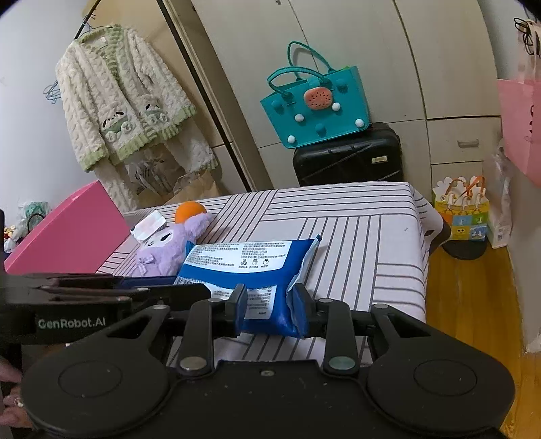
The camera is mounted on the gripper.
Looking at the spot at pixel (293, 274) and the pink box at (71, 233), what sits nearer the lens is the spot at pixel (293, 274).
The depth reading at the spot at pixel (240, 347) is 15.3 cm.
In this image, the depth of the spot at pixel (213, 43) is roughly 75.9 cm.
